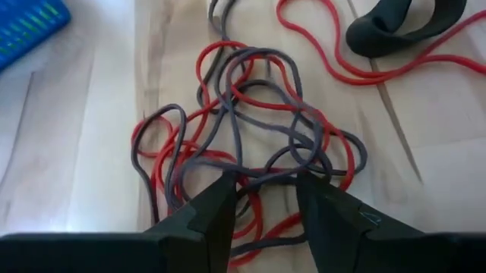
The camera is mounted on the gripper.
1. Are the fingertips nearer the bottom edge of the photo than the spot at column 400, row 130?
Yes.
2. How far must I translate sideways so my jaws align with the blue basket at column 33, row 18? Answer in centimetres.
From here, 16.8 centimetres to the left.
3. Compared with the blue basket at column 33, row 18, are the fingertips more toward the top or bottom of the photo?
The fingertips are nearer the bottom of the photo than the blue basket at column 33, row 18.
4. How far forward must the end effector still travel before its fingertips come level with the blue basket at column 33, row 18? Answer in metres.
0.104 metres.
